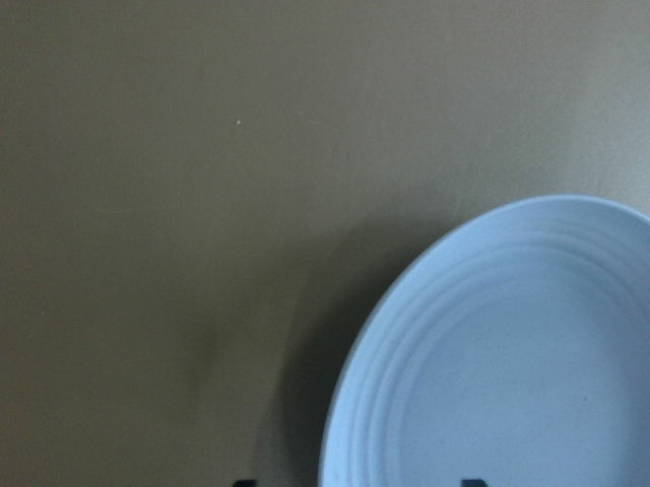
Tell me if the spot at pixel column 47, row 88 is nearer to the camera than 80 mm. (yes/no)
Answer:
no
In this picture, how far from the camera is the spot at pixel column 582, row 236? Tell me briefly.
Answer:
Its depth is about 220 mm.
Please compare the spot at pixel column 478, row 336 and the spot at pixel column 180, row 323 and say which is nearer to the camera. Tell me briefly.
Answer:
The spot at pixel column 180, row 323 is closer.
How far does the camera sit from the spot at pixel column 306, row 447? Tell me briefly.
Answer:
Somewhere near 197 mm.
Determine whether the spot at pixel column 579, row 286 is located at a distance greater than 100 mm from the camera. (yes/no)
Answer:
yes
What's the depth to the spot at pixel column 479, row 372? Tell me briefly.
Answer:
Around 219 mm.
